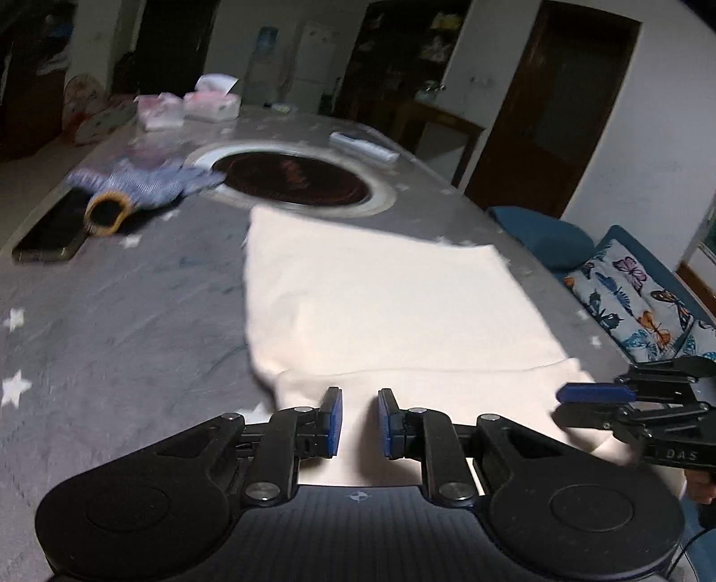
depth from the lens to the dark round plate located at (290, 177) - 44.8 centimetres.
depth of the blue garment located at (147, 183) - 29.0 centimetres.
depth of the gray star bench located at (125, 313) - 18.4 centimetres.
